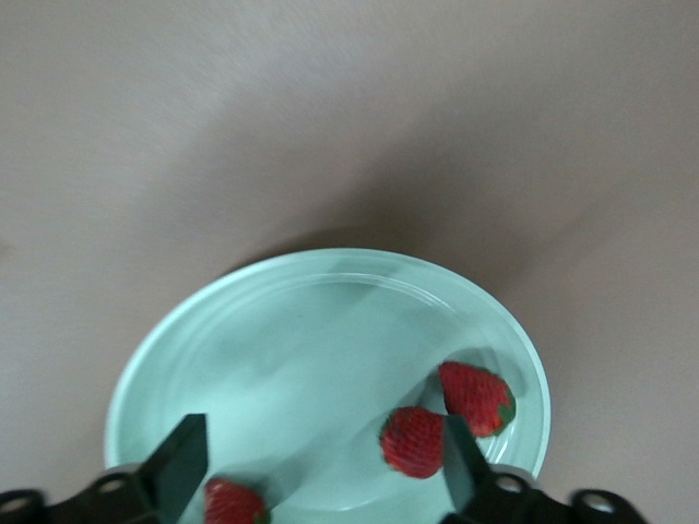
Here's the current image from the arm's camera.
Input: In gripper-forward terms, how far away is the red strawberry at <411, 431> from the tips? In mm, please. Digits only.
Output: 21
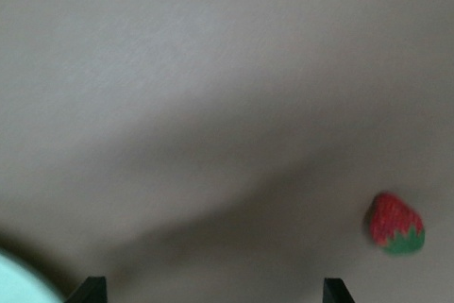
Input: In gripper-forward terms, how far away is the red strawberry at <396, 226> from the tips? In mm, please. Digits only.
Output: 55
